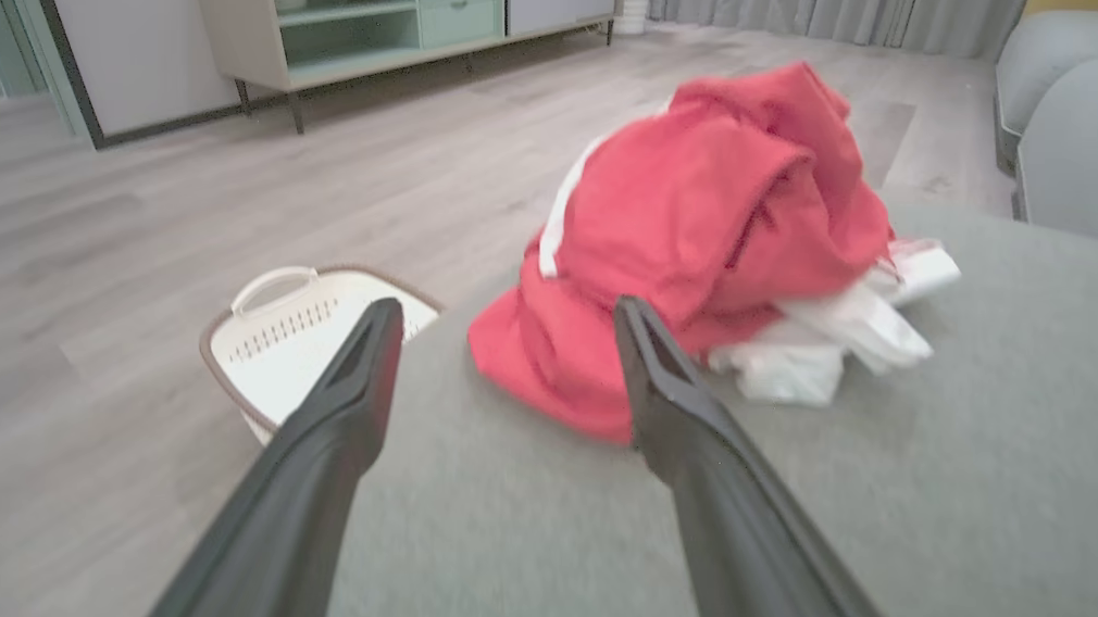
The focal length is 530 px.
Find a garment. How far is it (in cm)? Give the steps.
Position in the image: (725, 216)
Endpoints: (490, 379), (846, 126)
Span in the image = sqrt((846 - 490)**2 + (379 - 126)**2) = 437 px
Real span ~ 18.3 cm
Depth = focal length * real span / span in the image = 530 * 18.3 / 437 = 22.2 cm
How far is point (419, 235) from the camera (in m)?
1.11
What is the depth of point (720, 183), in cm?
21.6
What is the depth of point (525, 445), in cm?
22.2
